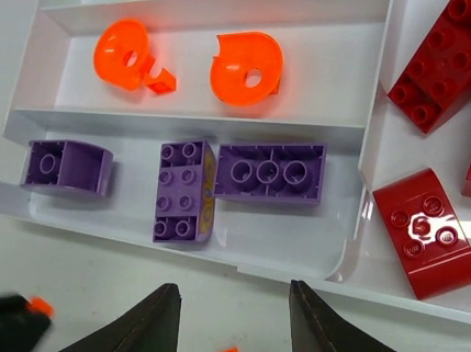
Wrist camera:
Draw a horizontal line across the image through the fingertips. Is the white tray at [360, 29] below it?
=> No
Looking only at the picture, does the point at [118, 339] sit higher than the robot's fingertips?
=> No
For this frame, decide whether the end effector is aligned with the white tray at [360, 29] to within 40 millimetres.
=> No
